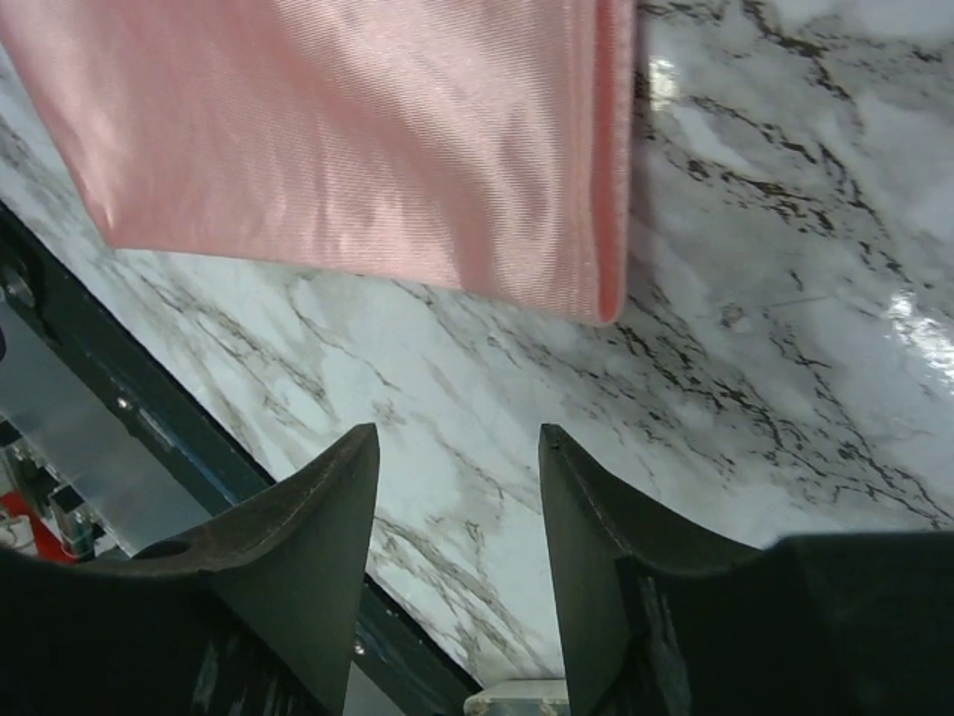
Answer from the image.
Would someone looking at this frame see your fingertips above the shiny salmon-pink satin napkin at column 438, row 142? no
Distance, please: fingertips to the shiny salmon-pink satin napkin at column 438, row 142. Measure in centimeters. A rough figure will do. 7
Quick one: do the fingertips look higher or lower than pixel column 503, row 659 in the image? higher
